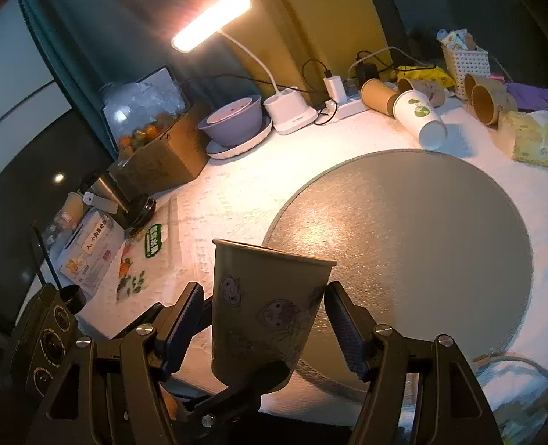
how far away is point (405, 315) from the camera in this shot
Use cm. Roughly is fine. Point (405, 315) sits about 15 cm away.
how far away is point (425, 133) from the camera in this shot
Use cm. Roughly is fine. Point (425, 133) sits about 24 cm away.
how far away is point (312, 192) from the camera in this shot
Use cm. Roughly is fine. Point (312, 192) sits about 31 cm away.
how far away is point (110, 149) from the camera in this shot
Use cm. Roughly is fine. Point (110, 149) sits about 52 cm away.
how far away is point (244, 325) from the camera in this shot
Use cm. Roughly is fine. Point (244, 325) sits about 10 cm away.
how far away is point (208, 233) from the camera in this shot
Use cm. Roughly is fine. Point (208, 233) sits about 34 cm away.
